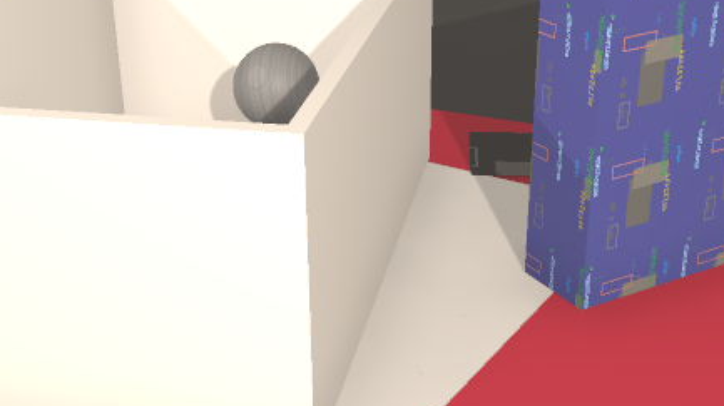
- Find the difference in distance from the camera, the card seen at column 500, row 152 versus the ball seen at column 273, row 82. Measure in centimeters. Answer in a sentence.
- It's 20.7 cm deeper.
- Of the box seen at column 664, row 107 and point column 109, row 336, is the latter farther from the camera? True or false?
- False
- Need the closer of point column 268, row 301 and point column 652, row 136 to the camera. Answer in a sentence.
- Point column 268, row 301 is closest.
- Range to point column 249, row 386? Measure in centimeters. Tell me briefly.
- 52.7 cm.
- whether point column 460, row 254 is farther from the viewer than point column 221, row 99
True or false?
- False
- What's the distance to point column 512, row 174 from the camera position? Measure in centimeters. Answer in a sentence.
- It's roughly 83.9 cm from the lens.
